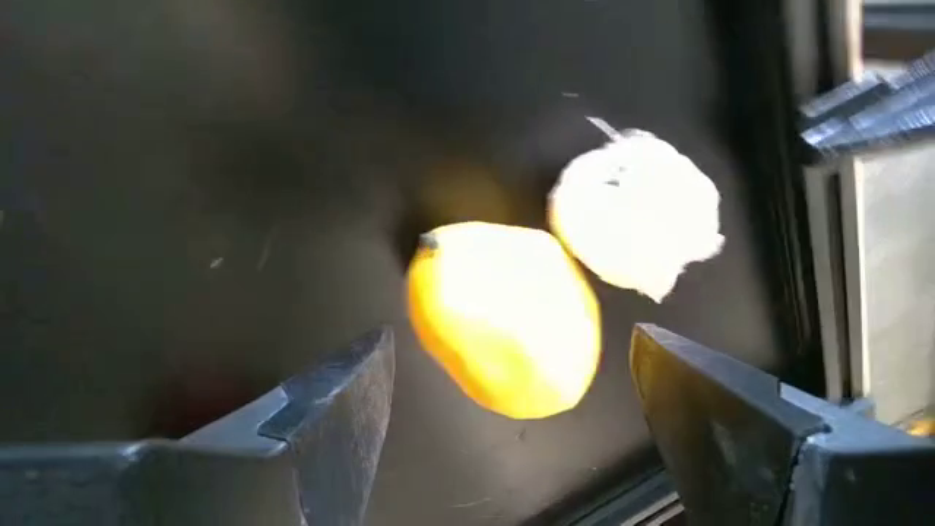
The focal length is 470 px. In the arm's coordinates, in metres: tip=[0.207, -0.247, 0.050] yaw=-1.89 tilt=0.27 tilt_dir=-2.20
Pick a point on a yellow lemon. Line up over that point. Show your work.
Yellow lemon: at (504, 311)
Spot straight below the gripper: (488, 290)
Gap right in the image ~ 0.004 m
Gap up in the image ~ -0.007 m
Image right, in the arm's axes = (cos(yaw), sin(yaw)) = (cos(-1.89), sin(-1.89)) = (-0.314, -0.949)
Image up, in the arm's axes = (-sin(yaw), cos(yaw)) = (0.949, -0.314)
Move = gap right * image right + gap up * image up = 0.004 * (-0.314, -0.949) + (-0.007) * (0.949, -0.314) = (-0.008, -0.002) m
Goal = tip + move = (0.207, -0.247) + (-0.008, -0.002) = (0.199, -0.249) m
Distance to move = sqrt((-0.008)**2 + (-0.002)**2) = 0.008 m
Lined up before the move (within 0.02 m)? 0.008 < 0.02, so yes
